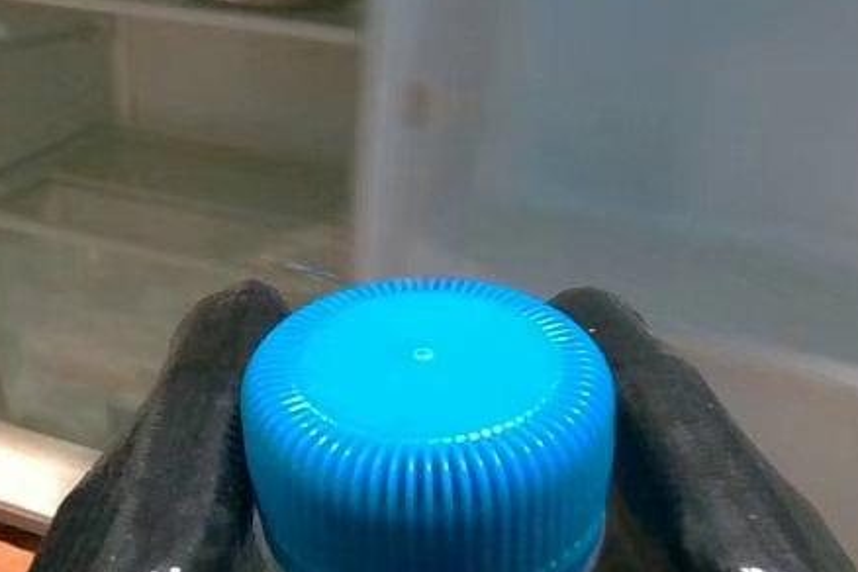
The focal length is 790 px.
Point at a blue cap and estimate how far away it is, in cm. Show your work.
Position in the image: (429, 416)
Edges: (247, 454), (612, 454)
Size in the image = 612 - 247 = 365 px
Real size ≈ 3.0 cm
Distance from the camera = focal length · real size / size in the image = 790 · 3.0 / 365 = 6.5 cm
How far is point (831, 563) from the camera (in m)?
0.058
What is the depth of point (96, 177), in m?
0.774
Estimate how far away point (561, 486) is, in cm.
6.1
